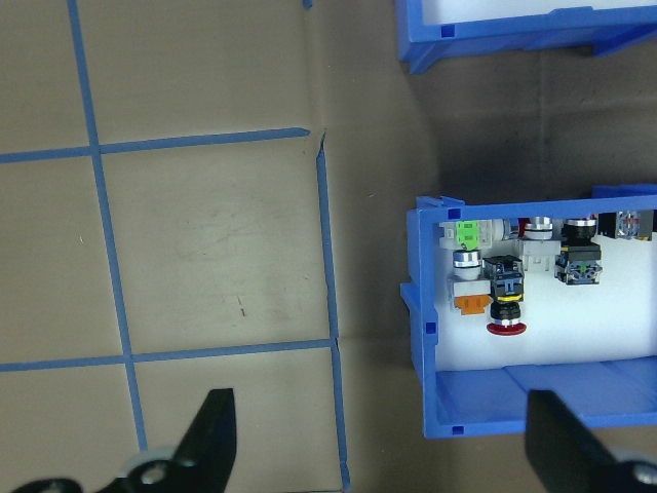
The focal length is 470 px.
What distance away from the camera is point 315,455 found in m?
0.569

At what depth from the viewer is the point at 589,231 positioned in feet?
1.530

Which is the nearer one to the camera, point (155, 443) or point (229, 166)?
point (229, 166)

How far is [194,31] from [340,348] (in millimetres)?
375

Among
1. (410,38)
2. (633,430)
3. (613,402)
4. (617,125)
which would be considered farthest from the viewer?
(633,430)

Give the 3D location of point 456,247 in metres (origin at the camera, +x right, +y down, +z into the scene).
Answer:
(0.123, 0.000, 0.472)

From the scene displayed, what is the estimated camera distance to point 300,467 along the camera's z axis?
1.877ft

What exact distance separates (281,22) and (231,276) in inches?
10.82

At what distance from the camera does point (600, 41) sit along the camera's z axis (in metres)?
0.472

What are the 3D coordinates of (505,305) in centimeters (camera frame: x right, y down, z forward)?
(17.3, 5.9, 47.6)

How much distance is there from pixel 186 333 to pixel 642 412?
46.1 cm

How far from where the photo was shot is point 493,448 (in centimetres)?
56.6

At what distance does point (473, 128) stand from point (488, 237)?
122 millimetres

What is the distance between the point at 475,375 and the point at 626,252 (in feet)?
0.679

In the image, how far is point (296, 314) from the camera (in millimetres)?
540

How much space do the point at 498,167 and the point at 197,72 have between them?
33.4 cm

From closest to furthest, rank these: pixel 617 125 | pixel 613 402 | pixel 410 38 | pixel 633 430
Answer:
pixel 410 38
pixel 613 402
pixel 617 125
pixel 633 430

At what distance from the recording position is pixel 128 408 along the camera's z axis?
0.561 m

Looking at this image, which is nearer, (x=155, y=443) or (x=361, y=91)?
(x=361, y=91)

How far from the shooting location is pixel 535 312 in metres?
0.514

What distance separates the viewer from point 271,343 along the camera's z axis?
54.6 cm

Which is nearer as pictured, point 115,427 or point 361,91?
point 361,91

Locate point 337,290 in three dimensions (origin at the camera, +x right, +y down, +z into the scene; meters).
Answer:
(0.005, 0.049, 0.535)
